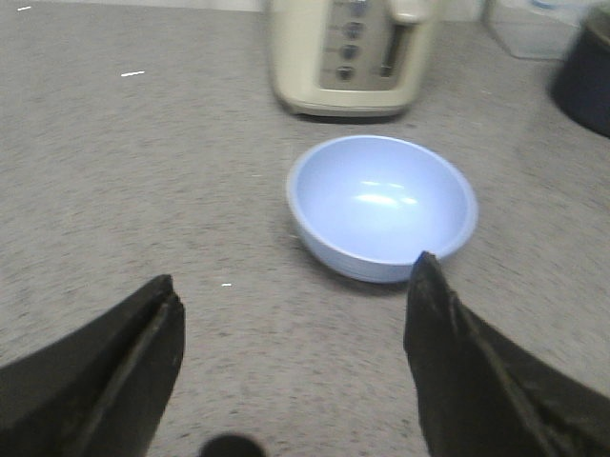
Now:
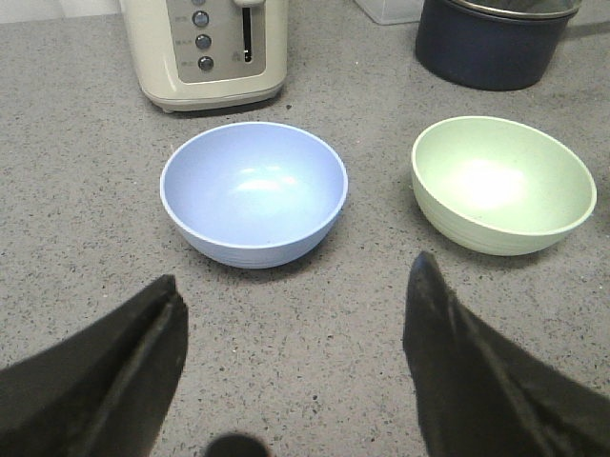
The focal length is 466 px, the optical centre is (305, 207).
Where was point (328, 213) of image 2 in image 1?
[444, 240]
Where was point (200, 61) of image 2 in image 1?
[340, 70]
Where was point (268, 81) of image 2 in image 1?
[399, 98]
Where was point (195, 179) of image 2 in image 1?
[317, 182]
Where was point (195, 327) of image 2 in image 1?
[297, 325]
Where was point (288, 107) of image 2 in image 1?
[410, 126]
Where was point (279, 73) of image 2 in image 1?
[413, 92]
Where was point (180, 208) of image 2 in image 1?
[301, 207]
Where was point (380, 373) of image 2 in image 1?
hidden
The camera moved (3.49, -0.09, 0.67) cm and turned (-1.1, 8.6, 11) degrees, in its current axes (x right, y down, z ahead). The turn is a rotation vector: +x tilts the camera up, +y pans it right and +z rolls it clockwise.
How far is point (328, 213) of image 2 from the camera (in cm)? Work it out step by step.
In image 1: (444, 240)
Lens distortion: small
With the camera's turn undone = (444, 240) rotated by (1.1, -8.6, -11) degrees = (374, 210)
Parallax in x = 374 - 328 = 46 px
Pixels from centre = 374 - 305 = 69 px
Depth = (focal length * move right - pixels from centre * move ahead) / parallax = (466 * 3.49 - 69 * 0.67) / 46 = (1626.34 - 46.23) / 46 = 1580.11 / 46 = 34.4 cm
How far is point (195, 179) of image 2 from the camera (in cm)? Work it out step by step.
In image 1: (317, 182)
Lens distortion: small
With the camera's turn undone = (317, 182) rotated by (1.1, -8.6, -11) degrees = (241, 178)
Parallax in x = 241 - 195 = 46 px
Pixels from centre = 241 - 305 = -64 px
Depth = (focal length * move right - pixels from centre * move ahead) / parallax = (466 * 3.49 - (-64) * 0.67) / 46 = (1626.34 - (-42.88)) / 46 = 1669.22 / 46 = 36.3 cm
